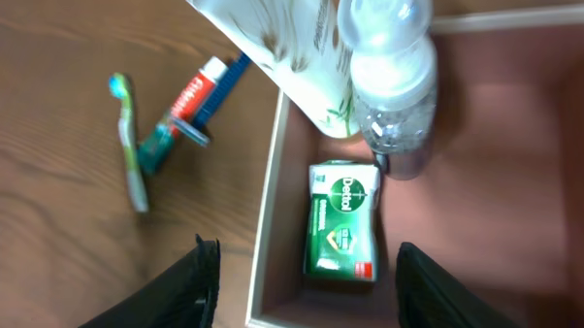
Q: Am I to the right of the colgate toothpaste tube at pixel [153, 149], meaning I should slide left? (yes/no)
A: yes
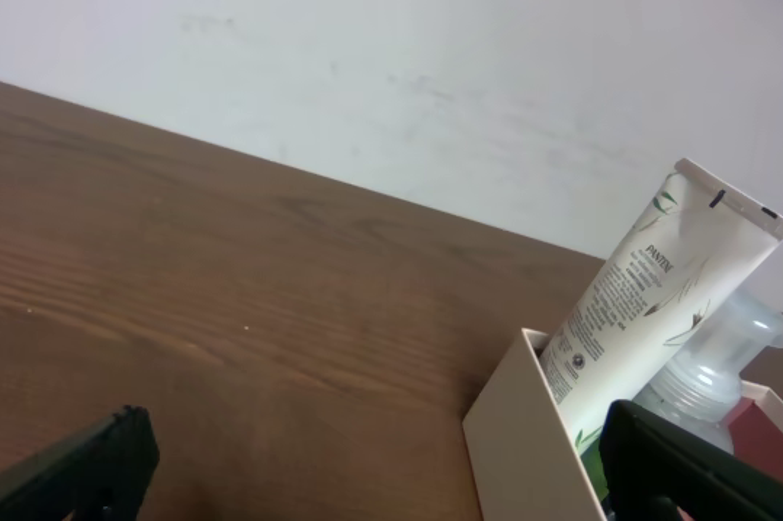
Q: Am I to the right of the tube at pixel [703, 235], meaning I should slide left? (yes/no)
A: no
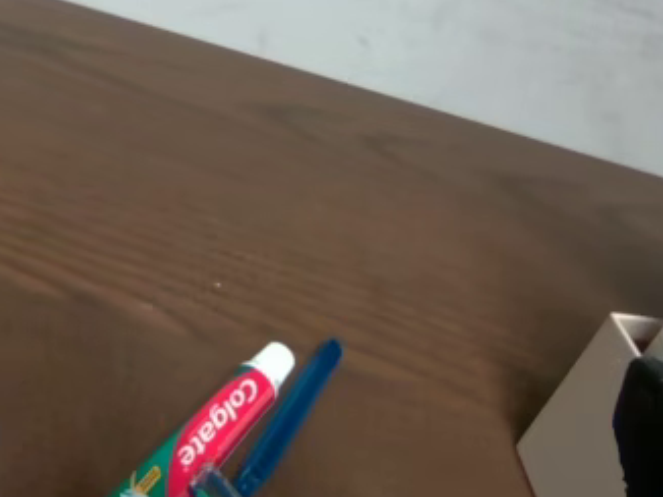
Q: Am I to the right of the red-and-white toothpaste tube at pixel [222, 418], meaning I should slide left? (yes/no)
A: yes
